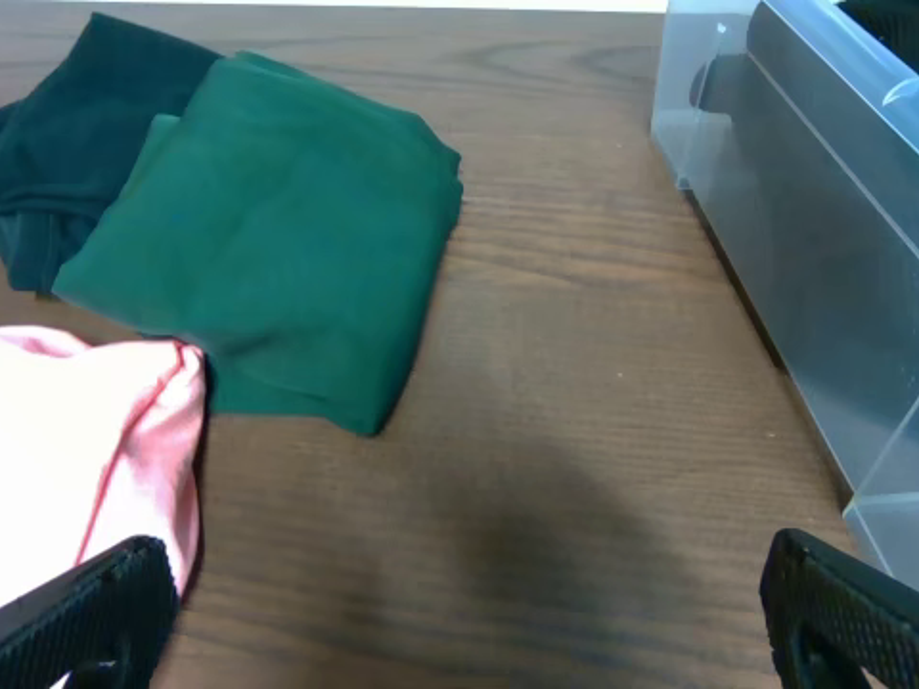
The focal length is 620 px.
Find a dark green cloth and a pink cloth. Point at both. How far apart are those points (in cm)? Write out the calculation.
Dark green cloth: pixel (263, 249), depth ~ 23.8 cm
Pink cloth: pixel (16, 431), depth ~ 20.1 cm
Difference across the image ~ 9.5 cm
Depth difference = 23.8 - 20.1 = 3.7 cm
Total distance = sqrt(difference across the image**2 + depth difference**2) = sqrt(9.5**2 + 3.7**2) = 10.2 cm
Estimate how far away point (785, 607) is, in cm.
8.9
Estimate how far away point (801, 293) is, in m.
0.23
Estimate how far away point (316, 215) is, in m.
0.26
